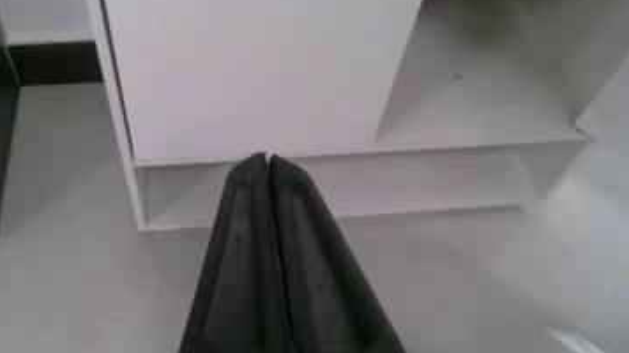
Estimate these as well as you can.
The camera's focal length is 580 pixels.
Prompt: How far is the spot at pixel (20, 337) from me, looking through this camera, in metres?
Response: 0.585 metres

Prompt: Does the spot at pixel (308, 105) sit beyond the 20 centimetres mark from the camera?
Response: Yes

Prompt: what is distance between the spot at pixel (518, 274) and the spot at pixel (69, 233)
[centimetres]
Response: 54.8 centimetres

